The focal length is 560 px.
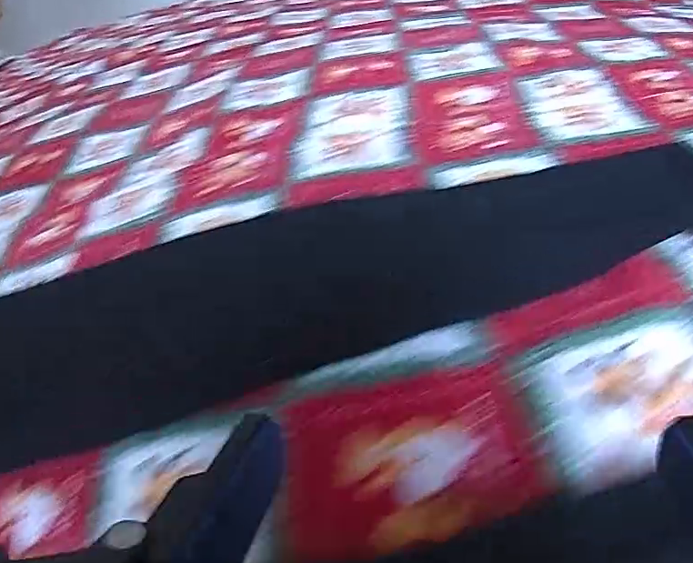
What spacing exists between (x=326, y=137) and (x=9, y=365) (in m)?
0.293

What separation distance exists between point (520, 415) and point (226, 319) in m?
0.161

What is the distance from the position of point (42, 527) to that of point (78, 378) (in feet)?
0.294

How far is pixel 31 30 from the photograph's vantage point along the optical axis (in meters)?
2.032

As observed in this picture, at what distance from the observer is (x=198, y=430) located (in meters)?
0.238

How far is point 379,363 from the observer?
0.244 m

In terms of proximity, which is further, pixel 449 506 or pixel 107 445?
pixel 107 445

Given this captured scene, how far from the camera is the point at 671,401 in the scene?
17.9 centimetres

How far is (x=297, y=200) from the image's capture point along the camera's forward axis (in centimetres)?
37.7

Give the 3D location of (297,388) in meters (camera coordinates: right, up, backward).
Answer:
(-0.022, -0.047, -0.243)

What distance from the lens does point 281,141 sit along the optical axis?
0.452 meters

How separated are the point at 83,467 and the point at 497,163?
31.7cm

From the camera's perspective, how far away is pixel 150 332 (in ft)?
0.983

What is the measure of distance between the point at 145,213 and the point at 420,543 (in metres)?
0.336

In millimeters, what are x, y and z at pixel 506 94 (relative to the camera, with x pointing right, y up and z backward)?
(136, 166, -459)

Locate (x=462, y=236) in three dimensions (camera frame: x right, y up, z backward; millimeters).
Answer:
(64, 25, -306)

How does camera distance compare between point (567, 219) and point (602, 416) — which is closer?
point (602, 416)

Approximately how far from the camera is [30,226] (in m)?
0.457

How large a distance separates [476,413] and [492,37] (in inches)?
20.08

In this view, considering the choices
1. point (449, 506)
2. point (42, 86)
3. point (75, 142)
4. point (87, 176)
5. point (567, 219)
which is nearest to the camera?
point (449, 506)

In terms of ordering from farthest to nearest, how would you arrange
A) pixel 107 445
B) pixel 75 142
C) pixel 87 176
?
1. pixel 75 142
2. pixel 87 176
3. pixel 107 445

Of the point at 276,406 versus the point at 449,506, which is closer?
the point at 449,506

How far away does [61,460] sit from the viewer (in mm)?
245
